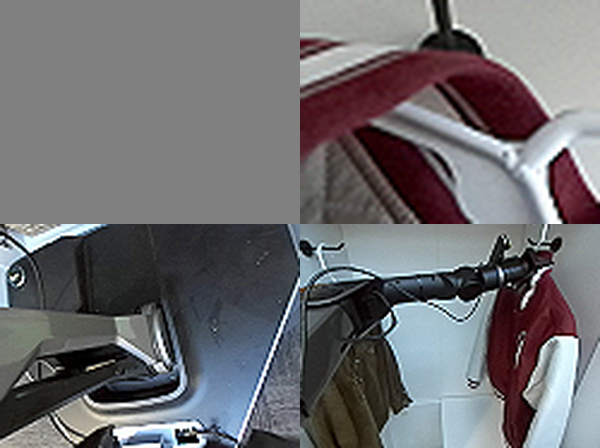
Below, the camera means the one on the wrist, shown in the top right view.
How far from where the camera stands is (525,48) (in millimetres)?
273

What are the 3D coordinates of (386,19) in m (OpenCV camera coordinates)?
(-0.044, -0.066, 0.279)

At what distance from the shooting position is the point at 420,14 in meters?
0.279

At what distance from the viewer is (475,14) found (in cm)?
27.9

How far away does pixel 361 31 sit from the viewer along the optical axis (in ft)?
0.907

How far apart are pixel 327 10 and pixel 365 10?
26mm

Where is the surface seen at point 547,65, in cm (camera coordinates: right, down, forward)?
(7.0, -3.3, 26.9)

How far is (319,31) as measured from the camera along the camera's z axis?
27.7 centimetres

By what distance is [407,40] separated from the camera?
10.81 inches

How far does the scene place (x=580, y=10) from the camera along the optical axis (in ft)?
0.922

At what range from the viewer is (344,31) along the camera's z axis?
0.907 feet

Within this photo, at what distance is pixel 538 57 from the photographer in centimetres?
27.1

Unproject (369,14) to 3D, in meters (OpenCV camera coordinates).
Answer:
(-0.056, -0.069, 0.280)
